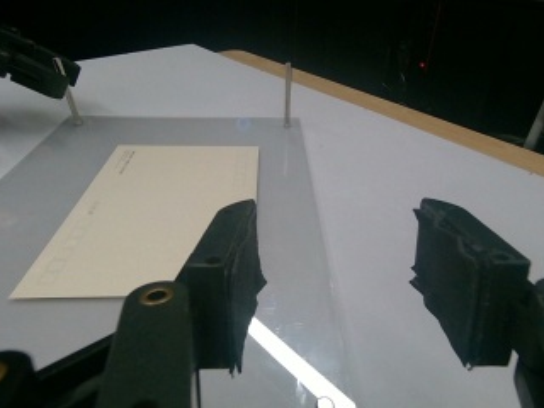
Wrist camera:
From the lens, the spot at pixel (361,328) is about 7.8 inches away.
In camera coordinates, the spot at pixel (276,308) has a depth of 8.2 inches.
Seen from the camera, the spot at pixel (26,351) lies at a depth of 7.5 inches.
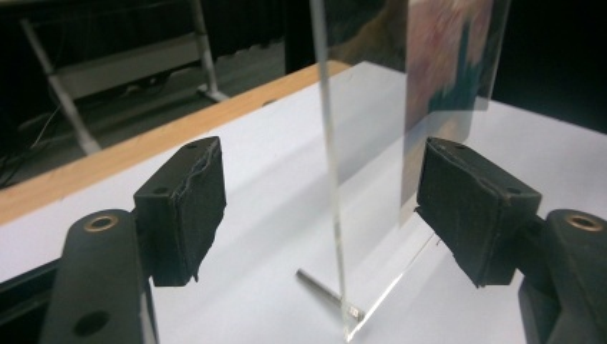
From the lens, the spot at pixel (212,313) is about 10.2 inches away.
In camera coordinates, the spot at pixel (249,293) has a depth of 10.7 inches.
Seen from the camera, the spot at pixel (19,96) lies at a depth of 58.1 inches.
